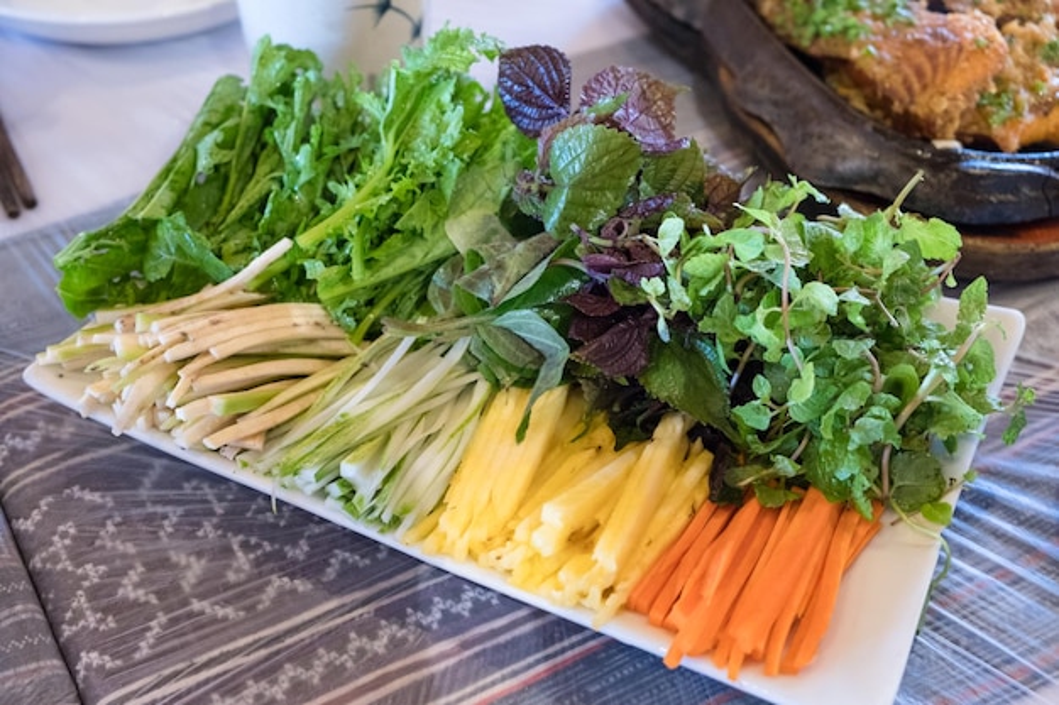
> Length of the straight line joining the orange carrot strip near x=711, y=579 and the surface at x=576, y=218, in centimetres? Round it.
16 cm
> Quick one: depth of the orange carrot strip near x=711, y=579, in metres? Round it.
0.59 m
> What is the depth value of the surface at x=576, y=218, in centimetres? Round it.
63 cm
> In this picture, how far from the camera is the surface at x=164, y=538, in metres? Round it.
0.65 m
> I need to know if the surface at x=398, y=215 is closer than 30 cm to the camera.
No
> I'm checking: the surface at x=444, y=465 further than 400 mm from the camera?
Yes
